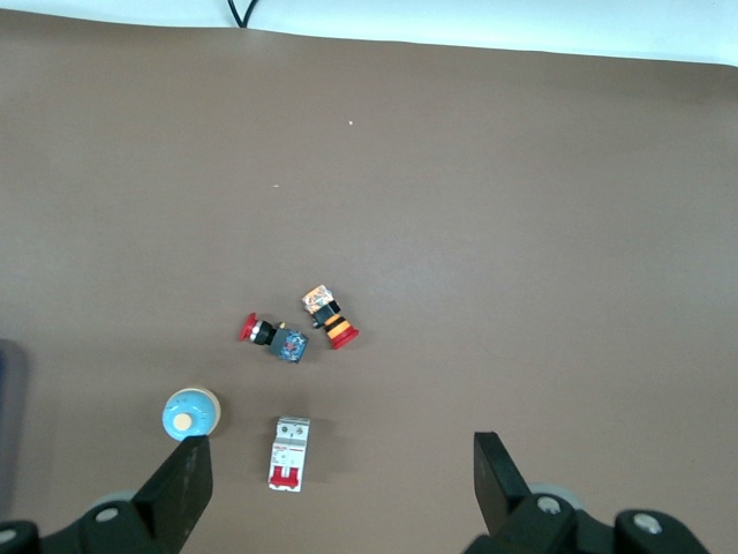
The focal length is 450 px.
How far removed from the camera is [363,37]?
58.8 cm

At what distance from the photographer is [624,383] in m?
0.59

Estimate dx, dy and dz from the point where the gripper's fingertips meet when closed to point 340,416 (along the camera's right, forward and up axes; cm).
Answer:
(-2.8, 39.7, -11.3)

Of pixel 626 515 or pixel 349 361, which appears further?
pixel 349 361

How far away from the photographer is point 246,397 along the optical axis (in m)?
0.55

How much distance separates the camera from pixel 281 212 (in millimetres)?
568

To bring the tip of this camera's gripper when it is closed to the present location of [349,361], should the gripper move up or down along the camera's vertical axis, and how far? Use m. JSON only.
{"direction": "down", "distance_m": 0.045}

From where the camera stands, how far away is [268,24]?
57.8 cm

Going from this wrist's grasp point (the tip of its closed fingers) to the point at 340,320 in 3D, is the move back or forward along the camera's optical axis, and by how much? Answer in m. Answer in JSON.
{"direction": "forward", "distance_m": 0.382}

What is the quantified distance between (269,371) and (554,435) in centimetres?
37.8

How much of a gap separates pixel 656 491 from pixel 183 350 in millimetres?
642

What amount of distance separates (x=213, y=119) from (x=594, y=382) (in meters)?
0.60

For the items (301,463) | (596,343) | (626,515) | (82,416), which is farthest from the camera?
(596,343)

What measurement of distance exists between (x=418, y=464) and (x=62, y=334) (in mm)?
467

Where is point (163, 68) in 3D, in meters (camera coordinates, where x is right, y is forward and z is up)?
(-0.266, 0.565, 0.268)

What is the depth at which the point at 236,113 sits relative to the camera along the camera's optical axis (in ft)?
1.87

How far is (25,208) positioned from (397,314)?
477 millimetres

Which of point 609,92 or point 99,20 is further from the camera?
point 609,92

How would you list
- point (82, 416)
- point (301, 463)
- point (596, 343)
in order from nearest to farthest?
point (301, 463) < point (82, 416) < point (596, 343)

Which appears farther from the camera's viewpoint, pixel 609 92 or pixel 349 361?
pixel 609 92

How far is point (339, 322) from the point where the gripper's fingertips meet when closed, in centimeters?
38.1

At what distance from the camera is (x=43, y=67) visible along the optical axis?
553 mm

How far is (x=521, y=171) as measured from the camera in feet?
1.95

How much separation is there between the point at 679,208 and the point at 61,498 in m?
0.88

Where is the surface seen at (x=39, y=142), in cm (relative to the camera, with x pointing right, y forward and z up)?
(-41.1, 54.8, 16.9)

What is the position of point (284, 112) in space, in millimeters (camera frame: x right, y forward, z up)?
(-113, 574, 214)

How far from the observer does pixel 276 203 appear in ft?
1.86
